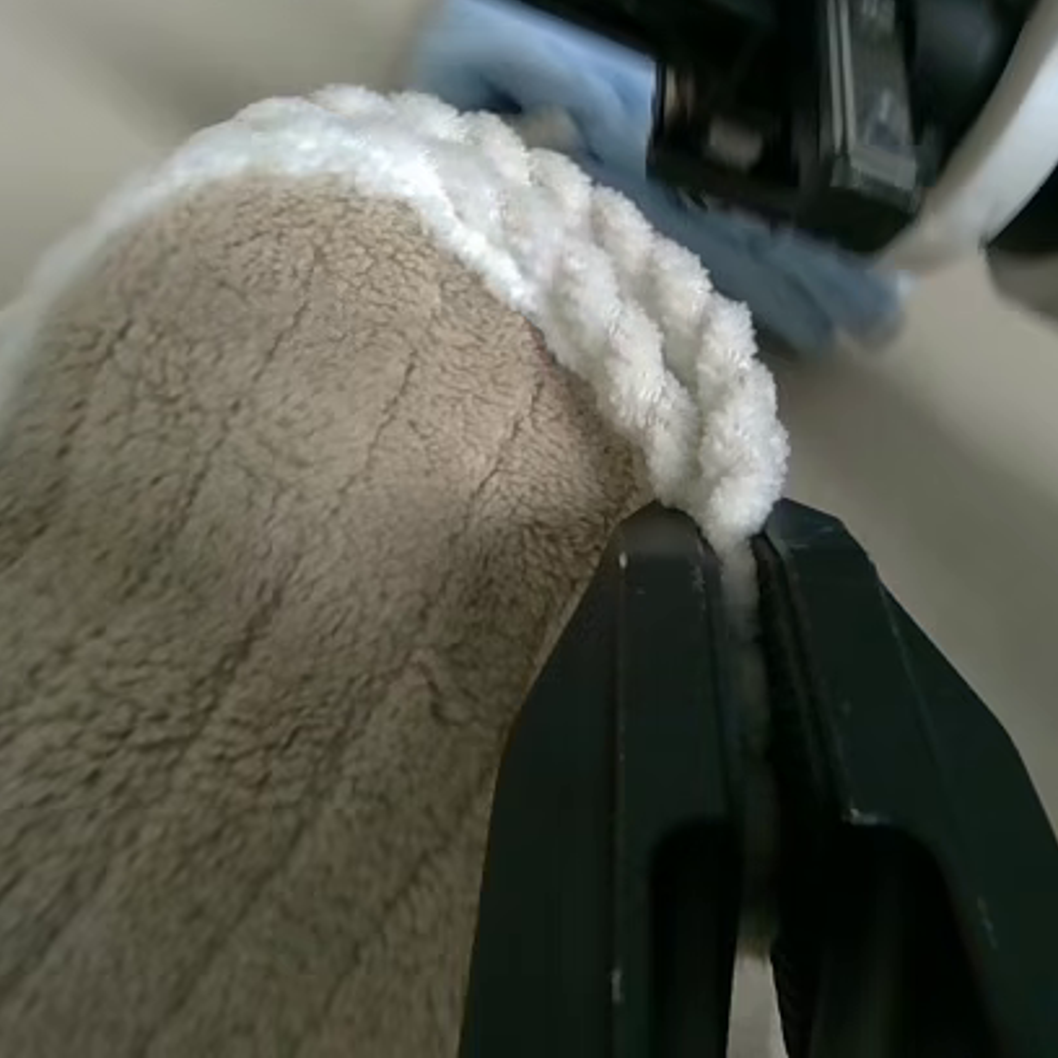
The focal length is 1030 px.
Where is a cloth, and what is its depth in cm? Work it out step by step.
Pixel: (491, 58)
Opposite edges: (439, 8), (890, 326)
Size in the image = √((890 - 439)² + (326 - 8)²) = 552 px
Actual size ≈ 15.9 cm
Distance = focal length × actual size / size in the image = 1030 × 15.9 / 552 = 29.7 cm
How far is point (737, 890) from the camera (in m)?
0.061
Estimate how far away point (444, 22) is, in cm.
28.6
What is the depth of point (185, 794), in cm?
8.1
